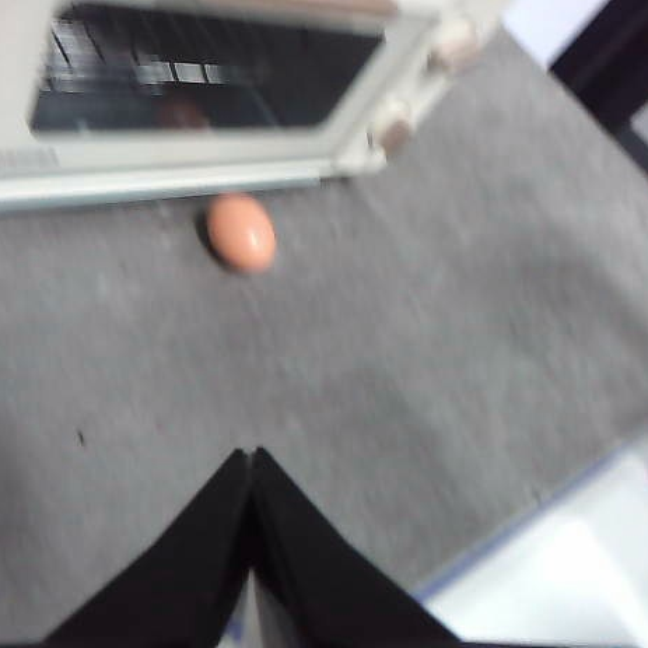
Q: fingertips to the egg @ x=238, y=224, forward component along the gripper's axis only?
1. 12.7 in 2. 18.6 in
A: 1.
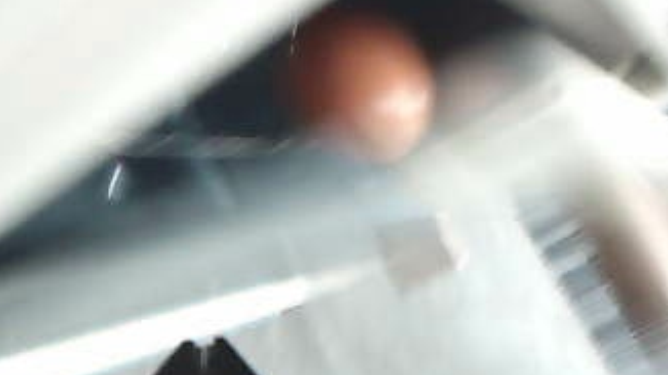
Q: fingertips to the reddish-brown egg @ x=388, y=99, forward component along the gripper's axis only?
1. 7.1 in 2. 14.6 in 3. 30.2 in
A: 1.
